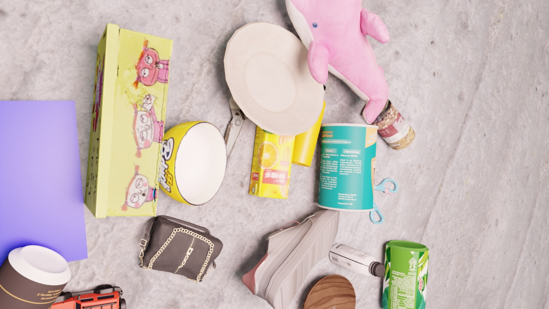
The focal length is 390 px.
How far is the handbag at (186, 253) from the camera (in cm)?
58.2
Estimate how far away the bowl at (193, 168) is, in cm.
55.6
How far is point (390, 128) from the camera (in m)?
0.744
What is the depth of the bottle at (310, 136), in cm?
68.4
